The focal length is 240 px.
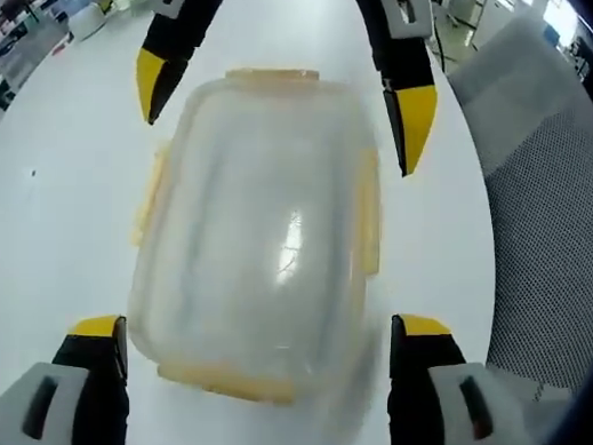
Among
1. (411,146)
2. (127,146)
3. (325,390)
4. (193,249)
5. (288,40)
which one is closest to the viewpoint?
(411,146)

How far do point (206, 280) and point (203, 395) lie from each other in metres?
0.093

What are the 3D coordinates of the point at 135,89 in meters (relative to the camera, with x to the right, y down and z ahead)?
(-0.211, -0.175, 0.234)

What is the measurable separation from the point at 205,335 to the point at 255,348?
3.8 centimetres

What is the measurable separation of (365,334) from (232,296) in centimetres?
9.9

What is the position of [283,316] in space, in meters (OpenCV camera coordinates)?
(-0.008, 0.065, 0.160)

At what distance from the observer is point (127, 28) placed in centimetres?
31.9

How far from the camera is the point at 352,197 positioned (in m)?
0.187

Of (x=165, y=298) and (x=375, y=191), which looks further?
(x=375, y=191)

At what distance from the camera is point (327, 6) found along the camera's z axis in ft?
0.971

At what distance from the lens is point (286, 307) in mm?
162

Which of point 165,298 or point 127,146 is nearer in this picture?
point 165,298

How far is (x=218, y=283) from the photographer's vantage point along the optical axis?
0.544 feet

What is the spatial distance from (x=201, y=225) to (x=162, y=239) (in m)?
0.036

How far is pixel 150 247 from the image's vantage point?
6.80 inches

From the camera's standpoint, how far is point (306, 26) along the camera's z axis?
268mm

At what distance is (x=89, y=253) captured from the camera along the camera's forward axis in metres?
0.169
